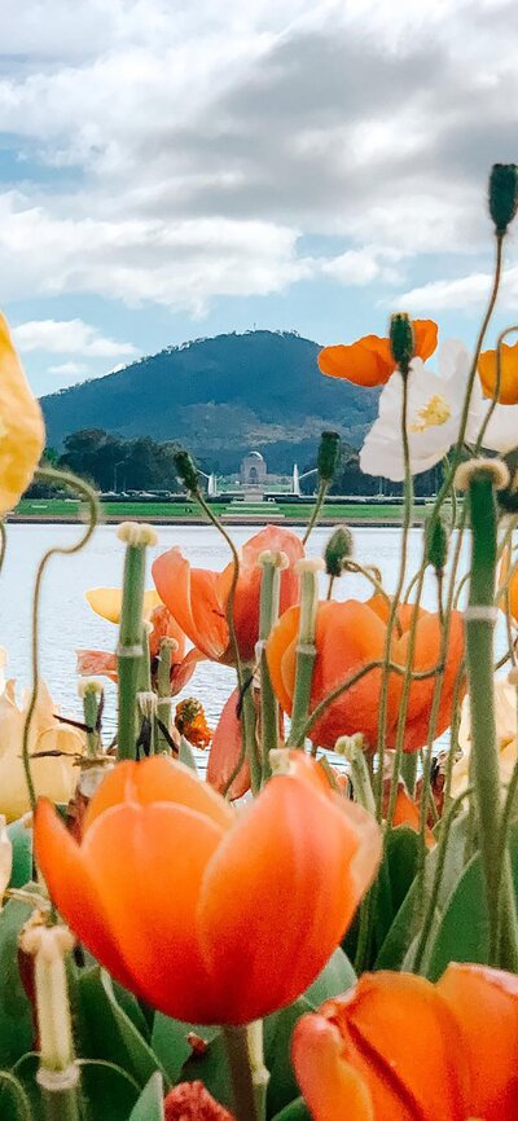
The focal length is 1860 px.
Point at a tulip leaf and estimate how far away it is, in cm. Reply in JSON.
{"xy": [408, 905], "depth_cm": 53.9}
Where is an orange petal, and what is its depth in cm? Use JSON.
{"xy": [281, 892], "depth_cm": 40.0}
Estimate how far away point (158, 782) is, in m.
0.432
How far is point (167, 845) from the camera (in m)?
0.407
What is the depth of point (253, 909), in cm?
40.1
